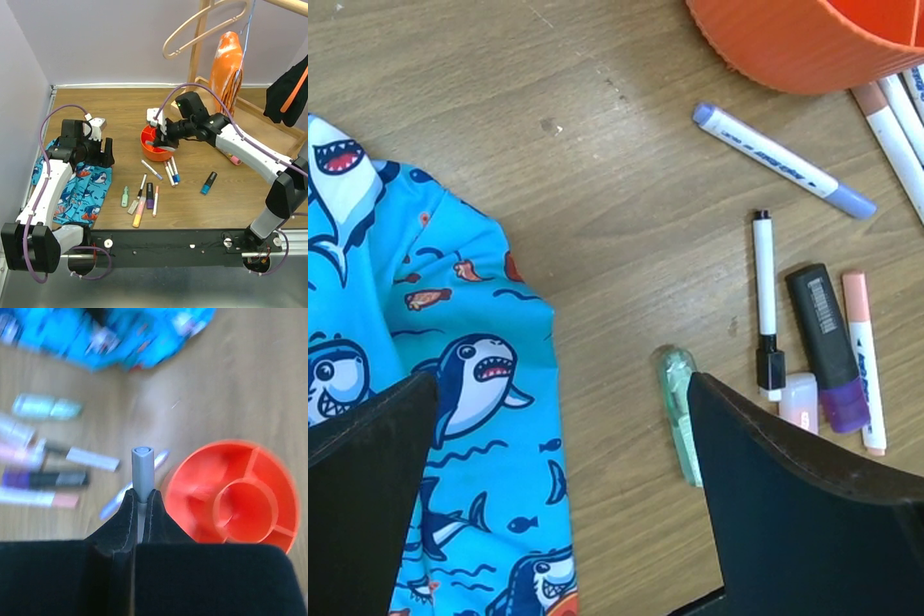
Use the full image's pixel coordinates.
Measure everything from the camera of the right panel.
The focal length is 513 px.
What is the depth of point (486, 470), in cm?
26.7
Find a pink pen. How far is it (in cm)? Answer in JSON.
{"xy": [862, 365], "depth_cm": 31.5}
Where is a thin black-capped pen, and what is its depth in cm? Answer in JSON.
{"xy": [764, 305], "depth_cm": 29.5}
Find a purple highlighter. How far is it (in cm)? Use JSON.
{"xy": [825, 346], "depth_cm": 30.1}
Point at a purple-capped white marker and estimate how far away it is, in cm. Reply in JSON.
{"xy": [784, 160], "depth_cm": 27.8}
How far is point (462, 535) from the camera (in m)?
0.275
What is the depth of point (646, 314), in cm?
29.0
